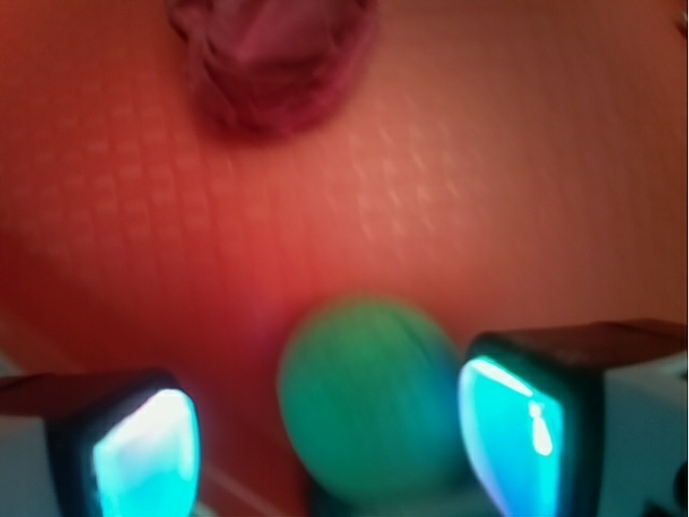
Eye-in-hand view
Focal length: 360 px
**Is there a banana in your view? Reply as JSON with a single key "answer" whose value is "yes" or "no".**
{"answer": "no"}

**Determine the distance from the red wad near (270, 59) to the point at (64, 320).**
About 88 mm

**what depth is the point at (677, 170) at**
About 103 mm

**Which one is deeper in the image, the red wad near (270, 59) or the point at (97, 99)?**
The point at (97, 99)

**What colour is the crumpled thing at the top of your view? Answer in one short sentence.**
It is dark red.

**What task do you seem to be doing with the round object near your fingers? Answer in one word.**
Grasping

